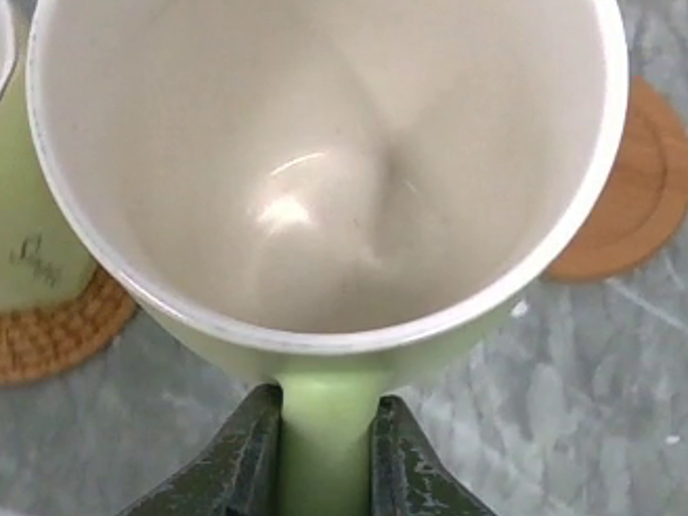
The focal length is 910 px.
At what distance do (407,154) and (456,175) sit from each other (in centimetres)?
1.3

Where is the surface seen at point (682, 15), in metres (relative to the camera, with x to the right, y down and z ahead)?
(0.135, -0.096, 0.359)

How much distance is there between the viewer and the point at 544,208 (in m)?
0.137

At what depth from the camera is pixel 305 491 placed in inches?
4.95

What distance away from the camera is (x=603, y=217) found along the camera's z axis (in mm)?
323

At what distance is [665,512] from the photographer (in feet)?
0.953

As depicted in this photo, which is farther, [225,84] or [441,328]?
[225,84]

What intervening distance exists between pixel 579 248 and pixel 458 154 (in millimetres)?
163

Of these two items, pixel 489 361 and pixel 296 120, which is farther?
pixel 489 361

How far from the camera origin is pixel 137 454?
0.313 metres

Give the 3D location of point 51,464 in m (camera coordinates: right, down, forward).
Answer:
(-0.101, 0.072, 0.314)

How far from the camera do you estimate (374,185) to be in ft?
0.608

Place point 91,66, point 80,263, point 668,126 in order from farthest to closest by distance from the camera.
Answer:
1. point 668,126
2. point 80,263
3. point 91,66

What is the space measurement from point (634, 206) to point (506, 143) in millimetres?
185

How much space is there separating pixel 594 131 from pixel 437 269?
5.8 cm

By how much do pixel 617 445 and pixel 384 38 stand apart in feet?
0.621

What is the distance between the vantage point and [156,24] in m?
0.147

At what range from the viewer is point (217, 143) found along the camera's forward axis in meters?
0.172

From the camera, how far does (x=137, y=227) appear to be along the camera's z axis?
144 mm

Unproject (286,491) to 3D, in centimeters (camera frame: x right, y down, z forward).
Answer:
(-0.8, 3.3, 12.6)

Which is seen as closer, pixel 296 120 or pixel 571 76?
pixel 571 76

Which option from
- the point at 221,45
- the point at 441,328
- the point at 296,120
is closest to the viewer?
the point at 441,328

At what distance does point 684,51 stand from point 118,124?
0.275m
